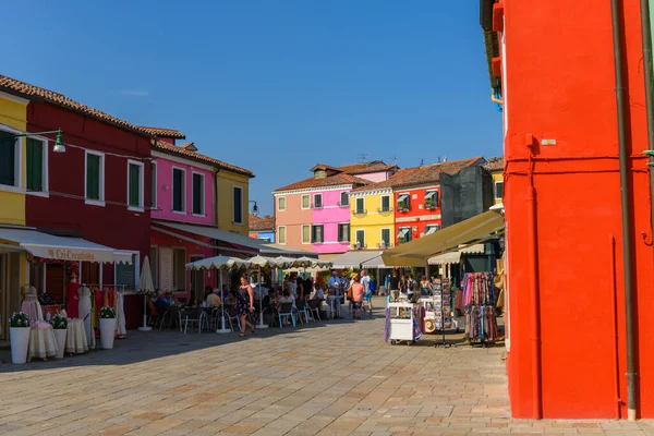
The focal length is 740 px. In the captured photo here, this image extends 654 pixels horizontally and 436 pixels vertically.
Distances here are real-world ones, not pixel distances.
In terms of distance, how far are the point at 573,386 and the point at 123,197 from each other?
15468 mm

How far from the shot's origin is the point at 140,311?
68.3 feet

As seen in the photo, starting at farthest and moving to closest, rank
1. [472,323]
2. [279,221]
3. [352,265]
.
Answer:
1. [279,221]
2. [352,265]
3. [472,323]

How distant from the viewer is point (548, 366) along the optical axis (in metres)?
7.59

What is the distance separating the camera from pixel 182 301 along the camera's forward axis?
2433 cm

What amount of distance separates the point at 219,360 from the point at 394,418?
590 centimetres

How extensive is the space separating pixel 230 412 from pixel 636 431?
14.2 feet

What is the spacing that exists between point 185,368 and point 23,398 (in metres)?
3.13

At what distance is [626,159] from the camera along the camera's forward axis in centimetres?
756

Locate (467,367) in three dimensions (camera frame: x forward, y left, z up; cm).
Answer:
(1227, -231, -247)

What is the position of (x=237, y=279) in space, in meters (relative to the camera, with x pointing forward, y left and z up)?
(30.38, 3.68, -2.52)

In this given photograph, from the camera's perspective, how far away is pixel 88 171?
1898cm

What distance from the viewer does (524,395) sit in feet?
24.9

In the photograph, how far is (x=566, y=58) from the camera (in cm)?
797

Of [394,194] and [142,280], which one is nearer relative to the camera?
[142,280]

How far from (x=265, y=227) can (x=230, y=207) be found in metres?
38.1

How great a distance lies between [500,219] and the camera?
14.5m

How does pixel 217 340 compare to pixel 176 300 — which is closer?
pixel 217 340

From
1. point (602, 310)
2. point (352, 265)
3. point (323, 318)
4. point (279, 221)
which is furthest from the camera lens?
point (279, 221)

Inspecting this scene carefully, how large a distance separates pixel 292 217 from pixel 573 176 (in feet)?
170

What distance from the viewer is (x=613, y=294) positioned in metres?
7.56

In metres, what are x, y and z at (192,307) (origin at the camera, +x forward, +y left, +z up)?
(19.70, 3.57, -2.38)

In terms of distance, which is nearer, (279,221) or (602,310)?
(602,310)
